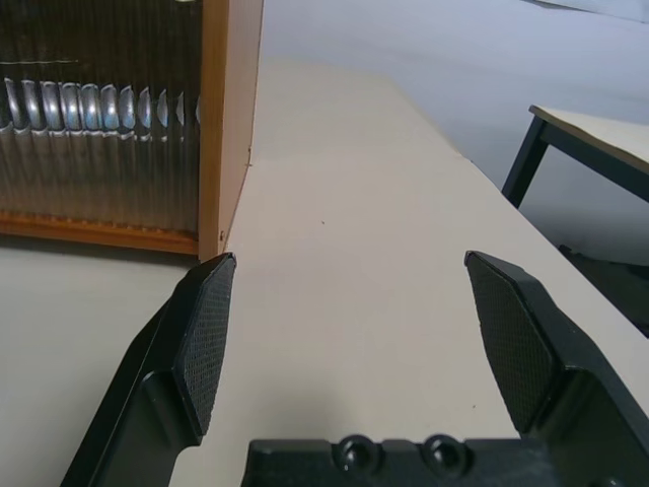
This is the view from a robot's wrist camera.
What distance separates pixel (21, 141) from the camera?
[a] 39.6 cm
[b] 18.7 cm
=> [b] 18.7 cm
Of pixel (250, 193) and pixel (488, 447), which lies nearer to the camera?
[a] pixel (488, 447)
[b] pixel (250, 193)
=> [a] pixel (488, 447)
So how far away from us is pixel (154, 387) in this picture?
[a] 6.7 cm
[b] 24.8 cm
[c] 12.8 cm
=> [a] 6.7 cm
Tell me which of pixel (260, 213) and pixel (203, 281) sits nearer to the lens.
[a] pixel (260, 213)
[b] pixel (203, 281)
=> [b] pixel (203, 281)
